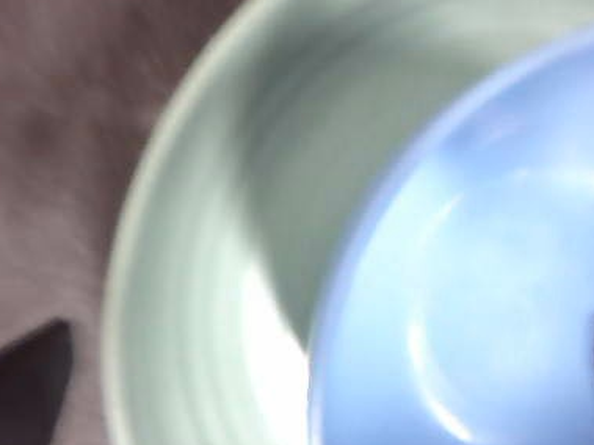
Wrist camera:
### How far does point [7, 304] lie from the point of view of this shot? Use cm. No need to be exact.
Relative to the camera, point [7, 304] sits at a depth of 17 cm.

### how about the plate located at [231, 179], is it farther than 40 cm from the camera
Nope.

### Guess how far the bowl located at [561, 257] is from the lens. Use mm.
From the viewpoint of this photo, the bowl located at [561, 257] is 182 mm away.

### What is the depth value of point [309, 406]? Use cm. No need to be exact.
Seen from the camera, point [309, 406] lies at a depth of 13 cm.

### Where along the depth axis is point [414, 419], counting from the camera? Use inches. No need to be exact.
In this image, the depth of point [414, 419] is roughly 7 in.

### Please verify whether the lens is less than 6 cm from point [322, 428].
Nope.

